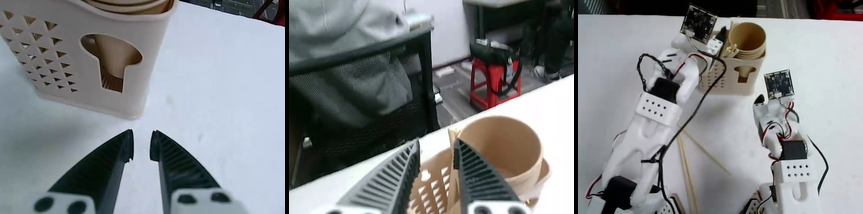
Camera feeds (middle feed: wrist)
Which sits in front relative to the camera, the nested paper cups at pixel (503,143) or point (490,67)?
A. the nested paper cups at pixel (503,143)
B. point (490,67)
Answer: A. the nested paper cups at pixel (503,143)
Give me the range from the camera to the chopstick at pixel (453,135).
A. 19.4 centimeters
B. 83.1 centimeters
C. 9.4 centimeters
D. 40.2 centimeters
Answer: A. 19.4 centimeters
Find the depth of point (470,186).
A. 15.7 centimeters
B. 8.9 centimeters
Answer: B. 8.9 centimeters
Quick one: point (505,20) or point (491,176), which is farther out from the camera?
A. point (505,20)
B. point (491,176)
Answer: A. point (505,20)
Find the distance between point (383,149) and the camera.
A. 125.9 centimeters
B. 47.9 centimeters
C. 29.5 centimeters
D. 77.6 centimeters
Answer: D. 77.6 centimeters
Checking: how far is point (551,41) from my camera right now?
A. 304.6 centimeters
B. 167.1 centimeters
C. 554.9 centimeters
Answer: B. 167.1 centimeters
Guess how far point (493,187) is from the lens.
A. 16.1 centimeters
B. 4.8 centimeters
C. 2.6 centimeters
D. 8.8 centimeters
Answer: D. 8.8 centimeters
